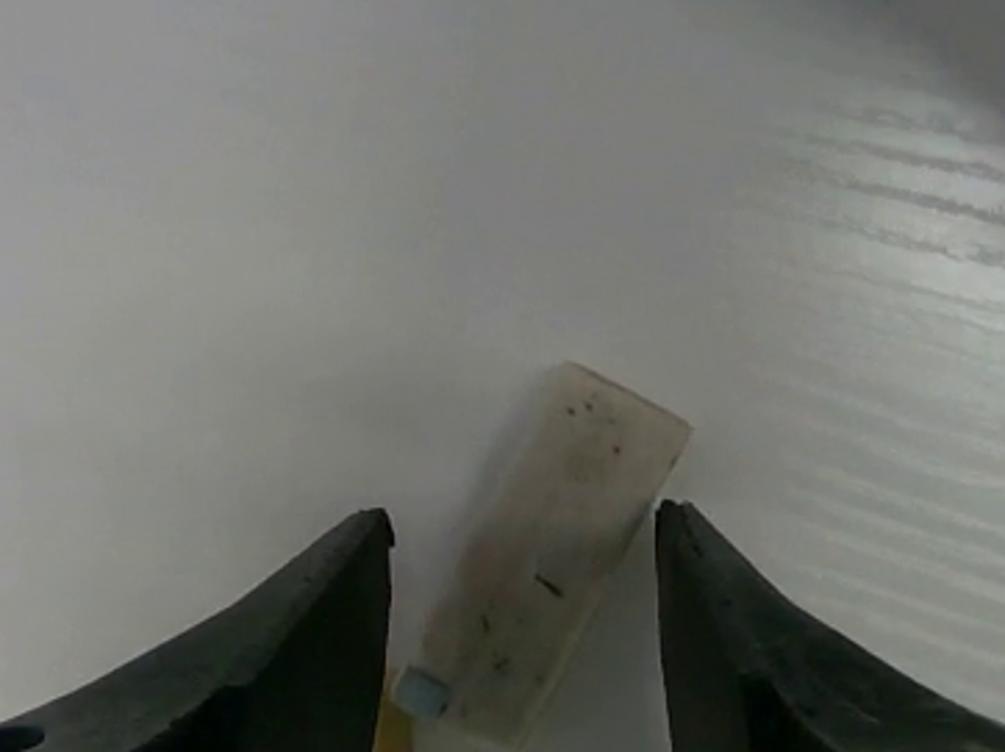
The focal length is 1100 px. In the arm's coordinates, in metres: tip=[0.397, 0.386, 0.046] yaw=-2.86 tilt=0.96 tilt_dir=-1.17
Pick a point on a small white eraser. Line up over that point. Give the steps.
Small white eraser: at (559, 525)
Spot straight below the gripper: (531, 533)
Error right in the picture ≈ 0.003 m
Error up in the picture ≈ 0.001 m
Picture right, in the arm's axes = (cos(yaw), sin(yaw)) = (cos(-2.86), sin(-2.86)) = (-0.961, -0.278)
Picture up, in the arm's axes = (-sin(yaw), cos(yaw)) = (0.278, -0.961)
Move = error right × picture right + error up × picture up = 0.003 × (-0.961, -0.278) + 0.001 × (0.278, -0.961) = (-0.003, -0.002) m
Target = tip + move = (0.397, 0.386) + (-0.003, -0.002) = (0.394, 0.384) m
Length of the move = √((-0.003)² + (-0.002)²) = 0.004 m
Lined up already (within 0.02 m)? 0.004 < 0.02, so yes
